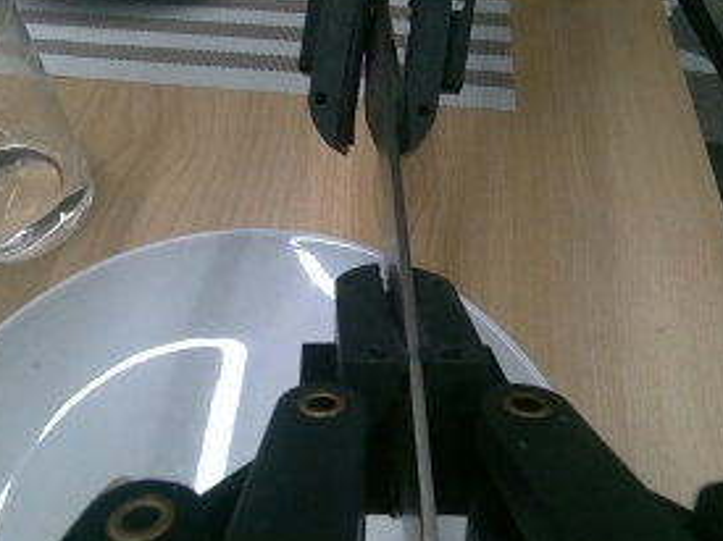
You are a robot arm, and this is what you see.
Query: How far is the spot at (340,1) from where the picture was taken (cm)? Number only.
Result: 13.2
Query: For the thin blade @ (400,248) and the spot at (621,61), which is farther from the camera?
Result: spot at (621,61)
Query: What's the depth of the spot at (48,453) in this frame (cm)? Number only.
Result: 16.7
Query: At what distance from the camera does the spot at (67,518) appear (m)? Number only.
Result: 0.160
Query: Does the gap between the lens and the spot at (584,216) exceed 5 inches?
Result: yes
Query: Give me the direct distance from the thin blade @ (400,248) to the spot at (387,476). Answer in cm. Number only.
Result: 3.6
